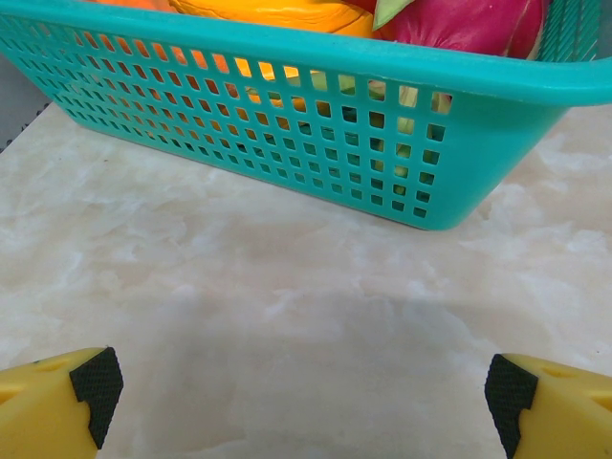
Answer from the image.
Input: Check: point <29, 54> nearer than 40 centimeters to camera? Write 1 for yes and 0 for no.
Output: 1
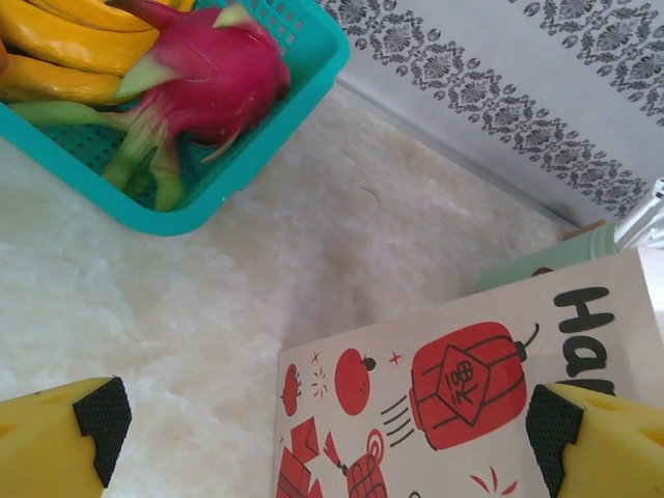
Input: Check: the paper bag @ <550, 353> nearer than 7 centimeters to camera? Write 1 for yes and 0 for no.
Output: 0
